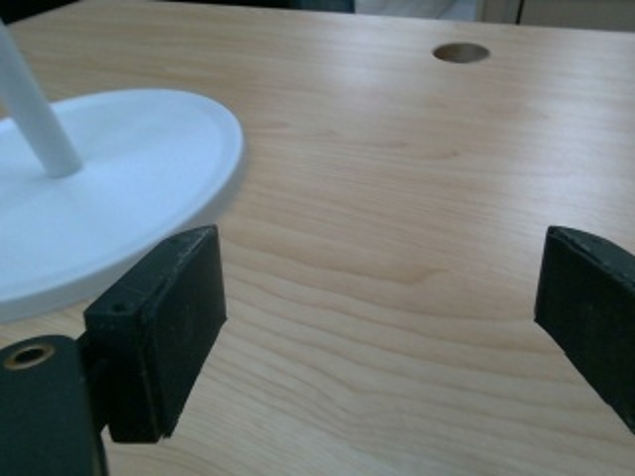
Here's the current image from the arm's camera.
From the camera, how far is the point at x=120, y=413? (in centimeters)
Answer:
7.2
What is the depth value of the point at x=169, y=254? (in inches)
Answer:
3.4
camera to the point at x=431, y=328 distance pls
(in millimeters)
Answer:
165
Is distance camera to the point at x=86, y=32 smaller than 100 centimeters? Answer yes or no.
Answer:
Yes.
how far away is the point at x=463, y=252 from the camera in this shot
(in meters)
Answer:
0.192
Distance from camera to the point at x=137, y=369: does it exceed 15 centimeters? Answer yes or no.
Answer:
No.
